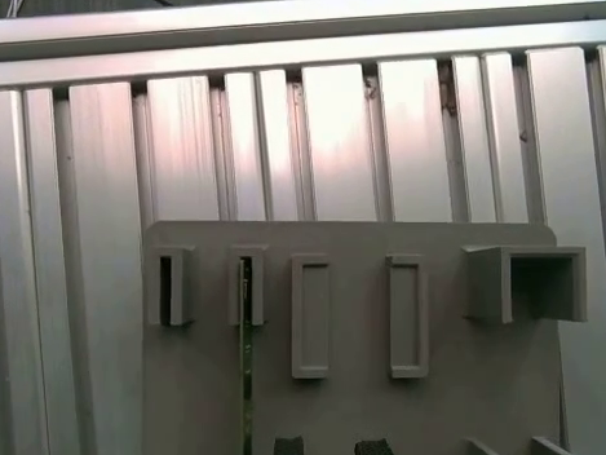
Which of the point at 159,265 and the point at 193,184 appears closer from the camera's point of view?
the point at 159,265

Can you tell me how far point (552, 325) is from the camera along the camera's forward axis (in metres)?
0.256

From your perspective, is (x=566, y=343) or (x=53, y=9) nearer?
(x=566, y=343)

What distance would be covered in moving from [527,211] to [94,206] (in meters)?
0.223

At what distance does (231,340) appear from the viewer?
0.807 feet

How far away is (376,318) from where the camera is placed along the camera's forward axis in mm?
249

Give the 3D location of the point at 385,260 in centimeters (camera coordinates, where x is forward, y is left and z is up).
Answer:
(25.1, -4.0, -1.6)

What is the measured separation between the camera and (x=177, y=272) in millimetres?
228

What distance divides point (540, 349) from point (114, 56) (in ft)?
0.862

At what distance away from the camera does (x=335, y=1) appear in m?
0.273

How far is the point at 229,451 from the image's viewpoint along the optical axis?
24.0 cm

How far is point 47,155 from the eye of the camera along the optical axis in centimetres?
26.1

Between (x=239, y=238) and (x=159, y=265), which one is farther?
(x=239, y=238)

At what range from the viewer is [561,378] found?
0.259m

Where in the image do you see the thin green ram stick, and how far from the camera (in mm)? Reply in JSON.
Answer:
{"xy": [244, 375], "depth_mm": 237}

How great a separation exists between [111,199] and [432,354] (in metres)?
0.178

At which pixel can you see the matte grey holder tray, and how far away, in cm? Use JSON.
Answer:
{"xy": [455, 400], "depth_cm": 24.8}

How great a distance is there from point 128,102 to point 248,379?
0.152 metres

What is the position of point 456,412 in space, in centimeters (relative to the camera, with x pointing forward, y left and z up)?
(24.7, -7.6, -9.2)
